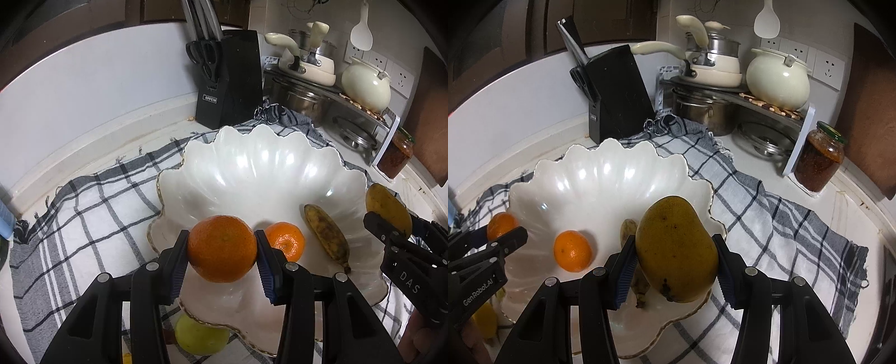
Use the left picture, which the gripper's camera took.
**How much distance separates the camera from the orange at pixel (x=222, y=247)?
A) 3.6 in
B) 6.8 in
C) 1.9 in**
A)

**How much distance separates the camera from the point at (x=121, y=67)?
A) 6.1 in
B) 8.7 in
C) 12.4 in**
B)

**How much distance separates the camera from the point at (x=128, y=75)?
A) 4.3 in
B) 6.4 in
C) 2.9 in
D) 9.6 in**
D)

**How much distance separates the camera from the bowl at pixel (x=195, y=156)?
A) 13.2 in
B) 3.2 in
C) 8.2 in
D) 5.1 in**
C)

